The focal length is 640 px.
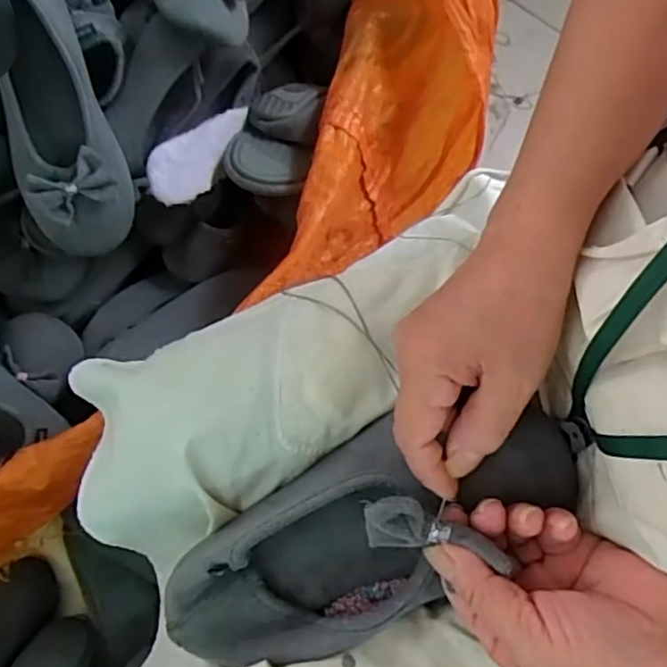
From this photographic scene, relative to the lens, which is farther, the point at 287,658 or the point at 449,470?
the point at 287,658

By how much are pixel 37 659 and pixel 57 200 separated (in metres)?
0.469

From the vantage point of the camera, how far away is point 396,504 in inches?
12.25

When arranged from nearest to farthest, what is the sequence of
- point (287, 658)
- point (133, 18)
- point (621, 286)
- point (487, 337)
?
point (621, 286)
point (487, 337)
point (287, 658)
point (133, 18)

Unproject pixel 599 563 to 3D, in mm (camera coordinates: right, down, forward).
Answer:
(126, 109, 310)

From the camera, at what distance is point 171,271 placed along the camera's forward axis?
76.3 cm

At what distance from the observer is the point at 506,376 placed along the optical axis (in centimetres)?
29.7

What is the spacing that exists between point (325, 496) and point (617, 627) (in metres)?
0.149

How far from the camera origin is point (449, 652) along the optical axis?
0.348 metres

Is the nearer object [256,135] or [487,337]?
[487,337]

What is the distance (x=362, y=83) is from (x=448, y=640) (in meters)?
0.585

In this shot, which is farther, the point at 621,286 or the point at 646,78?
the point at 646,78

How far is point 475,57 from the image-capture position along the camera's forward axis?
0.720 metres

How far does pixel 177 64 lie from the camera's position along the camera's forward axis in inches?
25.08

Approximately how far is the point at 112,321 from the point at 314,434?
0.440 metres

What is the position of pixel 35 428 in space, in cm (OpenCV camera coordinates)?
(-29.3, 9.3, 63.0)

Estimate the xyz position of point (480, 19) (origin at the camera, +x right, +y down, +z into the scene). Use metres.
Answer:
(0.164, -0.351, 0.711)

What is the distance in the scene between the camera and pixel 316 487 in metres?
0.358

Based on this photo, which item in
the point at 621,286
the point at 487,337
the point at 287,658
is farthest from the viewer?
the point at 287,658

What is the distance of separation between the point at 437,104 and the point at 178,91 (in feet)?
1.126

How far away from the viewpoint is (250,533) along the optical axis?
345 millimetres

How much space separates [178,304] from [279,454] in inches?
14.82

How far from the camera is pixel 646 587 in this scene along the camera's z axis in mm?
286
